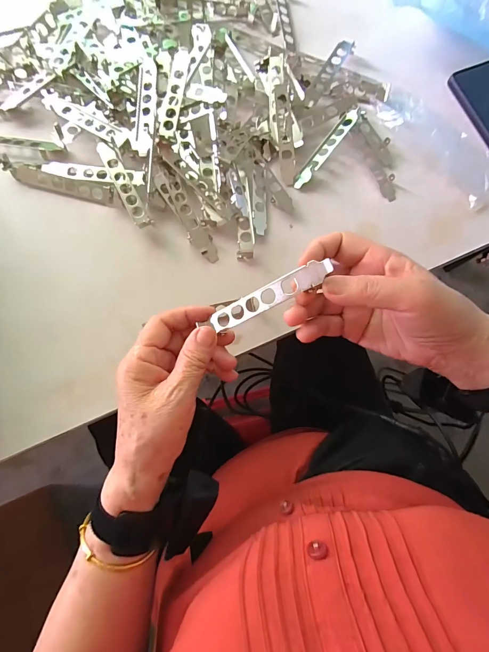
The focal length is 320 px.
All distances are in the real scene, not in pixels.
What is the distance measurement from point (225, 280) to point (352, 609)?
0.950 ft

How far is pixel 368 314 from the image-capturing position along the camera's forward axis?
0.903ft

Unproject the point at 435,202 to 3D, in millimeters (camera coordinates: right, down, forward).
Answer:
(231, -149, 389)

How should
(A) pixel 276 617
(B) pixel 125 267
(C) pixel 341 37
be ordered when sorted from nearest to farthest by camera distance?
1. (A) pixel 276 617
2. (B) pixel 125 267
3. (C) pixel 341 37

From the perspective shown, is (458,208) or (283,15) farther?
(283,15)

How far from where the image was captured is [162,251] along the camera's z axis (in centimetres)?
37.1

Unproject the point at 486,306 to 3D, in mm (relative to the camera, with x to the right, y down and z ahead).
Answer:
(803, -66, 1068)

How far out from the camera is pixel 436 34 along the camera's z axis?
16.76 inches

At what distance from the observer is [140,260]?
370 mm

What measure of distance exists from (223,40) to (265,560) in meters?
0.567

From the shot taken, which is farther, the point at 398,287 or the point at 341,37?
the point at 341,37

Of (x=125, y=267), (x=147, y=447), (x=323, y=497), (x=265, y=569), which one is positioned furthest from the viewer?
(x=125, y=267)

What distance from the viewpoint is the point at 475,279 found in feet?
3.791

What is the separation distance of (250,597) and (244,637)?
1.8 centimetres

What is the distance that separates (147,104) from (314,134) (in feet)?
0.658

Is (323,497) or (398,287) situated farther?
(323,497)

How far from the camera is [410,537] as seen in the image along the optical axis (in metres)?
0.206

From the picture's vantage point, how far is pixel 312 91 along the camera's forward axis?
403mm

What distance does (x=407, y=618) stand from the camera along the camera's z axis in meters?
0.170

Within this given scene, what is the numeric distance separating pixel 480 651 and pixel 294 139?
1.471 feet

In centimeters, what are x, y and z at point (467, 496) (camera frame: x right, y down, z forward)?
(22.5, 17.2, 32.4)

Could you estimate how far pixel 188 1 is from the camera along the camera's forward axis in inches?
16.55

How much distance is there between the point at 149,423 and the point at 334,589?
0.514ft
